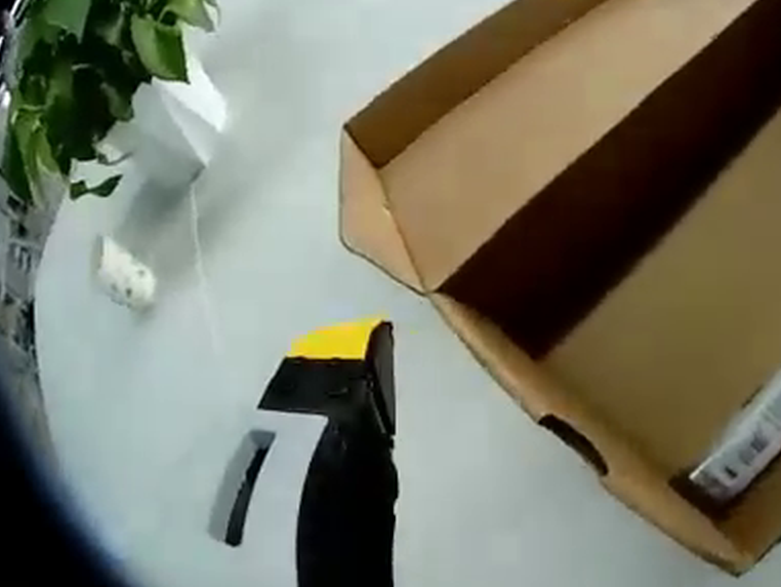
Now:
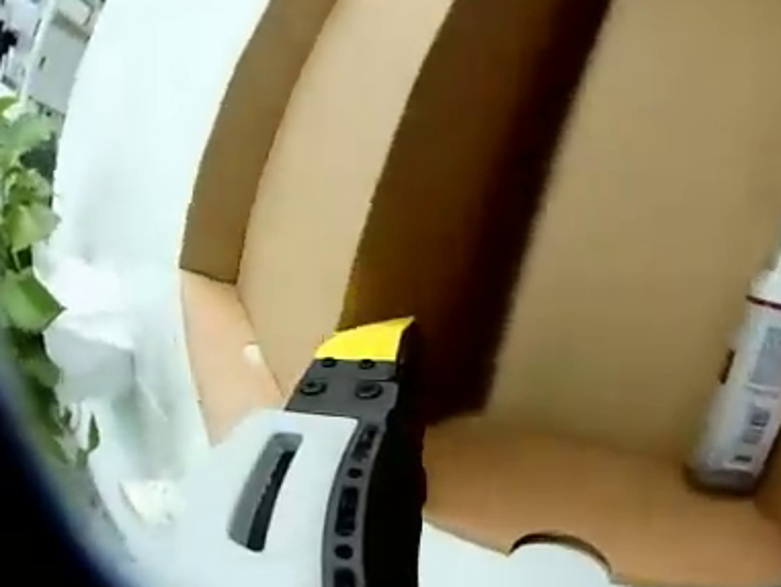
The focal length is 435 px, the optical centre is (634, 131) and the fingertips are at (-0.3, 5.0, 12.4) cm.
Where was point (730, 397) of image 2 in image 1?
[744, 420]
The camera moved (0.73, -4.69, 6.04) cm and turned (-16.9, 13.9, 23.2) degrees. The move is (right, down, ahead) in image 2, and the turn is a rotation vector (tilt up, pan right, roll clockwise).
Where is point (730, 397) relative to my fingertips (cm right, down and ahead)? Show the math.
Match in image 1: (744, 420)
Lens distortion: significant, but it mostly cancels in the depth
Corrected for the turn = (744, 420) rotated by (16.9, -13.9, -23.2) degrees = (696, 221)
Parallax in y = 221 − 397 = -176 px
Pixels from centre = 221 − 131 = 90 px
Depth = (focal length × move down − pixels from centre × move ahead) / parallax = (435 × (-4.69) − 90 × 6.04) / (-176) = (-2040.15 − 543.6) / (-176) = -2583.75 / (-176) = 14.7 cm
Right of the camera ≈ 3.9 cm
Down from the camera ≈ 10.6 cm
From the fingertips = (right, down, depth) − fingertips = (3.9, 10.6, 14.7) − (-0.3, 5.0, 12.4) = (4.2, 5.6, 2.3) cm
Would the fingertips close on that exact spot? no
